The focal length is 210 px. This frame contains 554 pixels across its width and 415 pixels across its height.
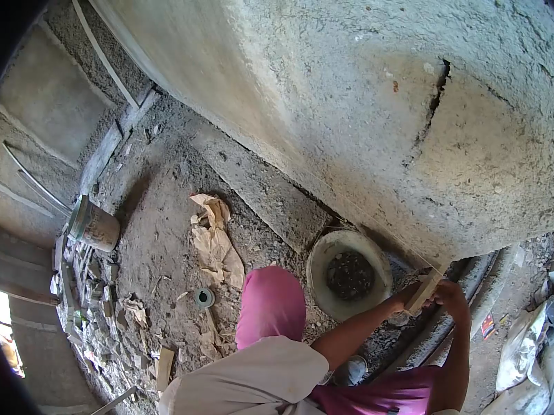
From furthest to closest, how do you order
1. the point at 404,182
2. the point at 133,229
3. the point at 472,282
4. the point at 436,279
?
the point at 133,229, the point at 472,282, the point at 436,279, the point at 404,182

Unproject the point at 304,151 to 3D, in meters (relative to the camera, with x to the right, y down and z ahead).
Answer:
(0.063, -0.131, 0.483)

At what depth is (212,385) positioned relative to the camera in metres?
0.145

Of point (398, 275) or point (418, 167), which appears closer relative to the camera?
point (418, 167)

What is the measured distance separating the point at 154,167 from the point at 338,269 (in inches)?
55.08

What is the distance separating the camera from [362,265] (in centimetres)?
65.2

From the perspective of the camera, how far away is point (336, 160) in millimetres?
417

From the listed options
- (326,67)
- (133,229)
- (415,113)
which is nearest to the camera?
(415,113)

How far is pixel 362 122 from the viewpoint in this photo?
25.9 cm

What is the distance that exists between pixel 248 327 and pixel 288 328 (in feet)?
0.258

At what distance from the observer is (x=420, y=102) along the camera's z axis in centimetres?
15.8

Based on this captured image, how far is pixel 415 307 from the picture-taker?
0.355m

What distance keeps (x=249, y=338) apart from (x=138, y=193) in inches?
54.81

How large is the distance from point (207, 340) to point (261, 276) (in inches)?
25.95

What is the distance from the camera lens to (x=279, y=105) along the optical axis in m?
0.363

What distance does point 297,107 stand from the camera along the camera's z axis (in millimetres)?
352

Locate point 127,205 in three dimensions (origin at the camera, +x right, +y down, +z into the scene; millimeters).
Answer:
(-1141, -23, 1325)

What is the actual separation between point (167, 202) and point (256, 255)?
0.672 meters

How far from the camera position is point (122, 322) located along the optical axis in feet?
3.108

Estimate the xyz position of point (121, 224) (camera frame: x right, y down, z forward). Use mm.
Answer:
(-1168, 120, 1275)

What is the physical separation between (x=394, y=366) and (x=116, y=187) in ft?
7.269

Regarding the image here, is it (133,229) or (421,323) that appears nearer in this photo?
(421,323)

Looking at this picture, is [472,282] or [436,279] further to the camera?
[472,282]
